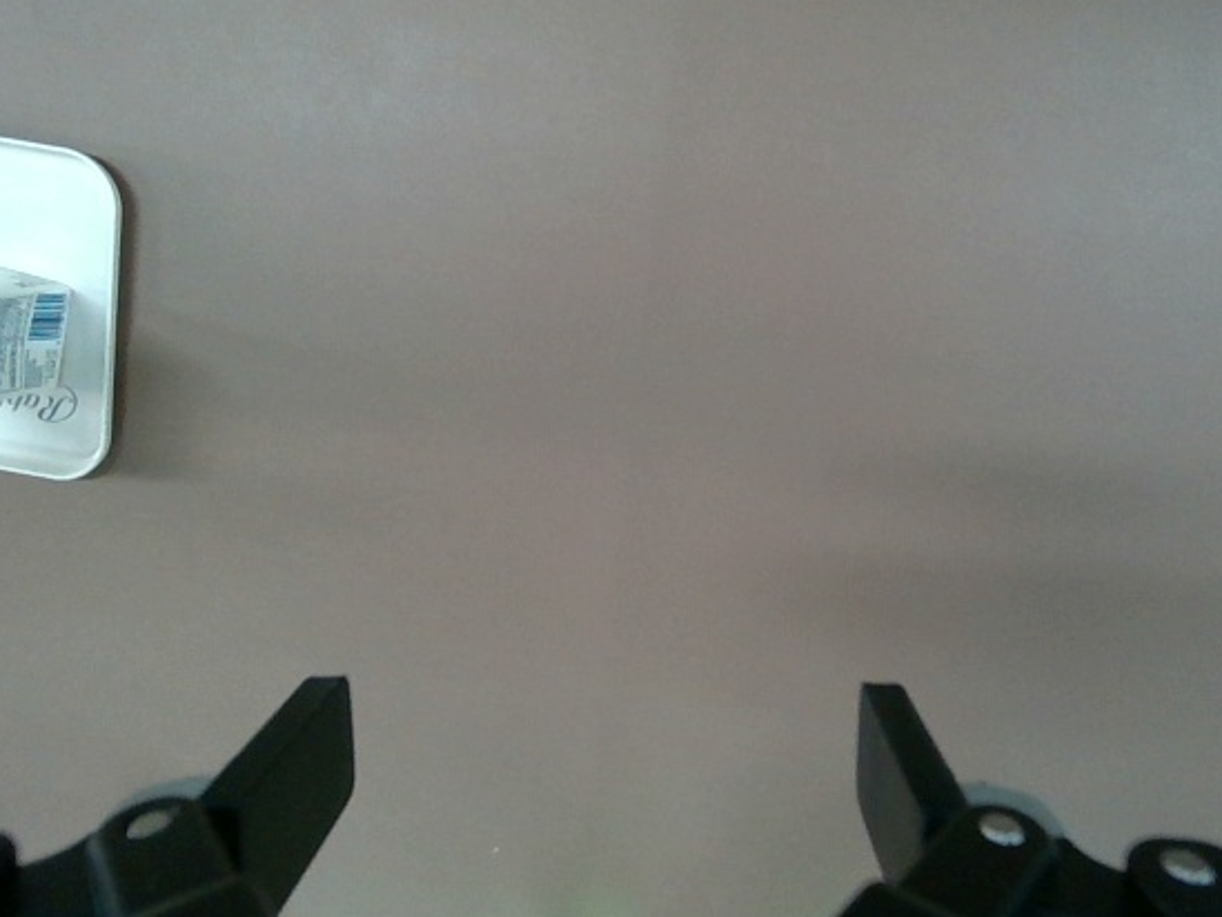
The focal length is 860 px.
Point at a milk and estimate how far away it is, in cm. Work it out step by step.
Pixel: (3, 355)
Edge pixels: (12, 272), (12, 395)
Span in pixels = 395 − 272 = 123 px
Real span ≈ 7.8 cm
Depth = focal length × real span / span in pixels = 860 × 7.8 / 123 = 54.5 cm
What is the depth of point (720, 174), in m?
0.536
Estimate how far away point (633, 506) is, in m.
0.579
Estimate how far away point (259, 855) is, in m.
0.116
